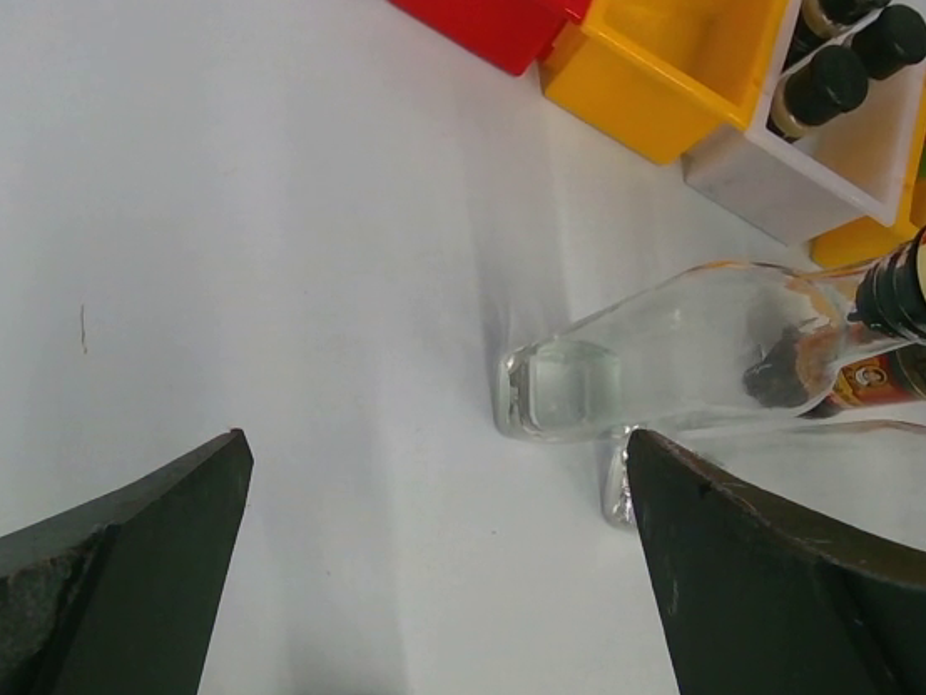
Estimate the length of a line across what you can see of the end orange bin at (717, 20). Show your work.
Physical span: about 13.9 cm
Edges: (544, 63), (768, 63)
Span in pixels = 768 - 544 = 224 px
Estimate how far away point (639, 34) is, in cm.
47.9
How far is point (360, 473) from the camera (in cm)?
36.2
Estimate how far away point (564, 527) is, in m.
0.394
